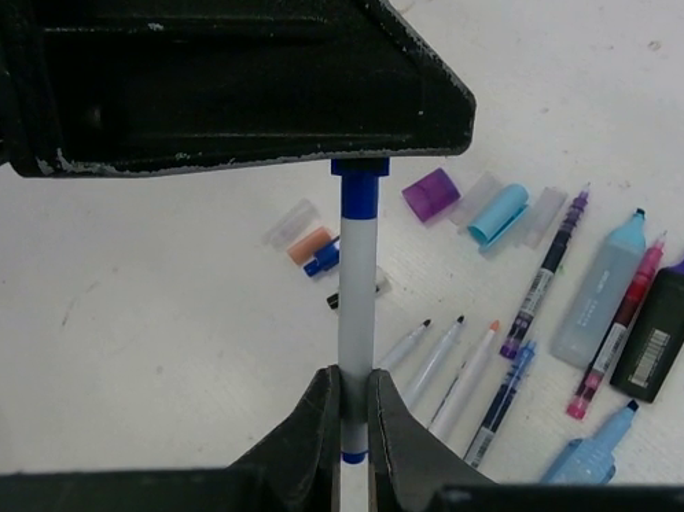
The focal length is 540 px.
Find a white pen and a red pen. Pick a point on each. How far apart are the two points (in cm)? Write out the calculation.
White pen: at (471, 374), depth ≈ 31.6 cm
Red pen: at (609, 350), depth ≈ 30.2 cm
Difference across the image ≈ 7.6 cm
Depth difference = 31.6 - 30.2 = 1.4 cm
Total distance = √(difference across the image² + depth difference²) = √(7.6² + 1.4²) = 7.7 cm
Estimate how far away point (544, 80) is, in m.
0.368
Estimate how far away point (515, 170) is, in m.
0.354
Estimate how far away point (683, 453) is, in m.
0.286
